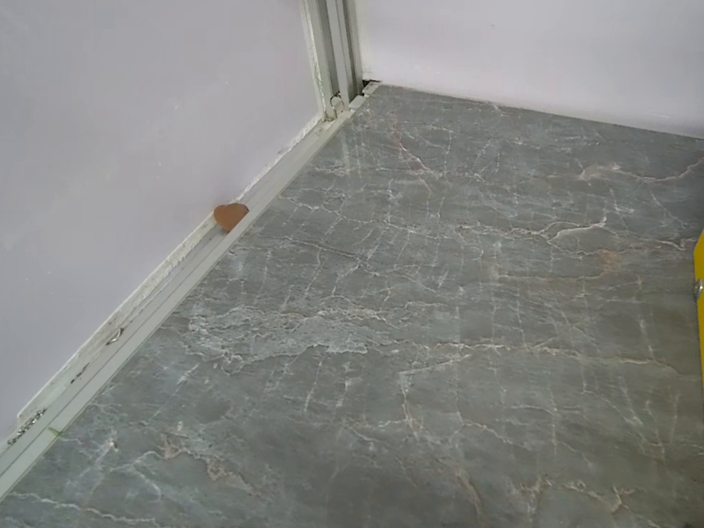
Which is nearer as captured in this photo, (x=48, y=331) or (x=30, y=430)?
(x=30, y=430)

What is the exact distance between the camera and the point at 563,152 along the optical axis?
1.128 feet

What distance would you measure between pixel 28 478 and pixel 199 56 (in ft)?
0.83

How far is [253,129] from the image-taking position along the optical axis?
41.3 cm

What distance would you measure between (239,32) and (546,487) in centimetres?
35.4

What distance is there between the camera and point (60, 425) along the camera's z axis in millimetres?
242

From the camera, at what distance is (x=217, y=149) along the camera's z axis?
1.257 ft

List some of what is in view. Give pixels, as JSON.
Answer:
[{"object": "small brown heart-shaped scrap", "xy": [231, 215]}]

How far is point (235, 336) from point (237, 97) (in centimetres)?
20.1

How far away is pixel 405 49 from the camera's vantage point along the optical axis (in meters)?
0.46

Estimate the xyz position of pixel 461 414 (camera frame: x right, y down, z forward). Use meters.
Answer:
(0.051, 0.064, 0.209)

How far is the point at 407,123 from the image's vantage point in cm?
39.7

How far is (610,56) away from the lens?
1.211ft

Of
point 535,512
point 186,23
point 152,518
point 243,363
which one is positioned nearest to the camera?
point 535,512

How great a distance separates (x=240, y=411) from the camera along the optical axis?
0.23m

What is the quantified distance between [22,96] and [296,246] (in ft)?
0.47

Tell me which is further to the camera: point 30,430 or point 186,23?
point 186,23

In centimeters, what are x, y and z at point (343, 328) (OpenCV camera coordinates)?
(-0.2, 3.2, 25.5)
